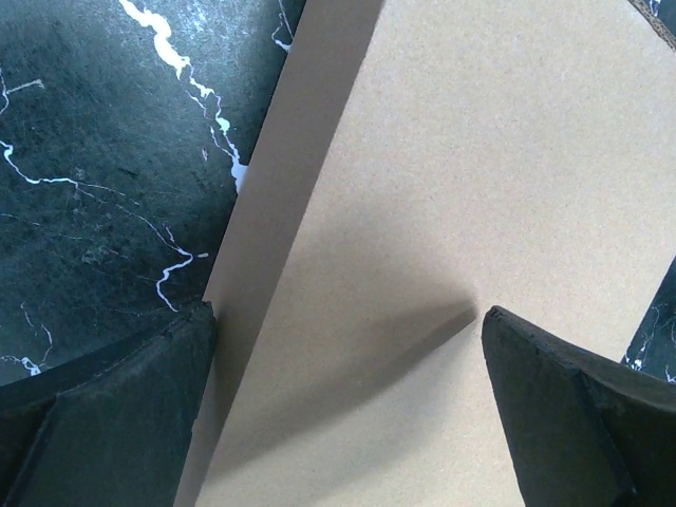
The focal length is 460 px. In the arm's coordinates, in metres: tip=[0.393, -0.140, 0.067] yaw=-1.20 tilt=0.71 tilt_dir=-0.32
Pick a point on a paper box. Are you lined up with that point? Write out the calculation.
Paper box: pixel (499, 136)
Going straight down, the gripper lands at: (347, 312)
Error right in the image ≈ 0.041 m
Error up in the image ≈ 0.055 m
Image right, in the arm's axes = (cos(yaw), sin(yaw)) = (cos(-1.20), sin(-1.20)) = (0.362, -0.932)
Image up, in the arm's axes = (-sin(yaw), cos(yaw)) = (0.932, 0.362)
Move = error right * image right + error up * image up = 0.041 * (0.362, -0.932) + 0.055 * (0.932, 0.362) = (0.066, -0.018) m
New position = tip + move = (0.393, -0.140) + (0.066, -0.018) = (0.459, -0.158) m
Length of the move = sqrt(0.066^2 + (-0.018)^2) = 0.068 m
Lined up (within 0.02 m)? 0.068 >= 0.02, so no
